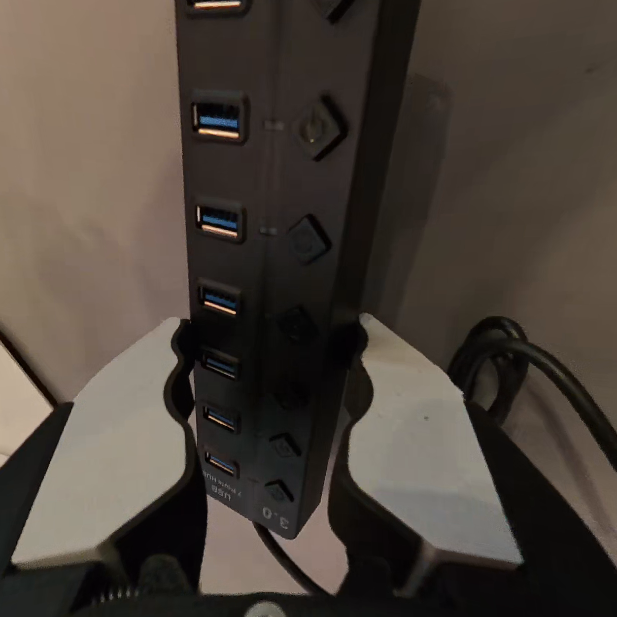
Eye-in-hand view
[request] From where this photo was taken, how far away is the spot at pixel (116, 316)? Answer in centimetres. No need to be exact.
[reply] about 17 cm
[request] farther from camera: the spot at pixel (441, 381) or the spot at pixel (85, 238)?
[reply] the spot at pixel (85, 238)
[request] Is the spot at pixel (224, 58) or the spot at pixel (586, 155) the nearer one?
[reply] the spot at pixel (224, 58)
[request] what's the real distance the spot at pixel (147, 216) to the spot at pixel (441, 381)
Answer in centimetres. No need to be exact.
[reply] about 12 cm
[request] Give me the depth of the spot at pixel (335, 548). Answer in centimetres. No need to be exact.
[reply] about 19 cm
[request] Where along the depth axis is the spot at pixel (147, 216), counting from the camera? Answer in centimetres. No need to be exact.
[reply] about 15 cm
